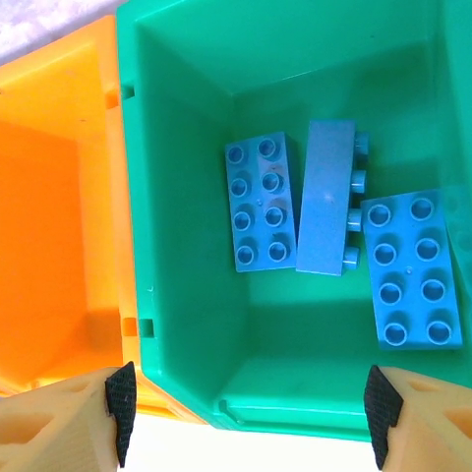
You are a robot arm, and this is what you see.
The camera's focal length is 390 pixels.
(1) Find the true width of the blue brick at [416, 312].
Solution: 31 mm
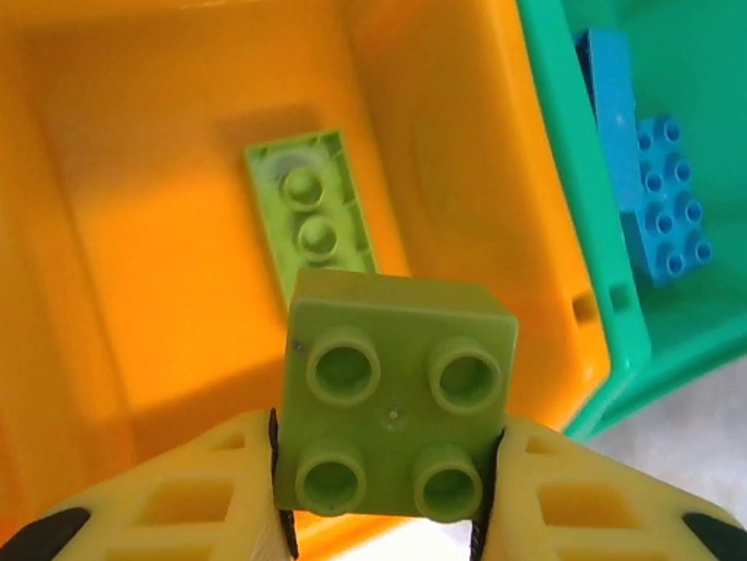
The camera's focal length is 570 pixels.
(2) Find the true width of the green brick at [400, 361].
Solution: 31 mm
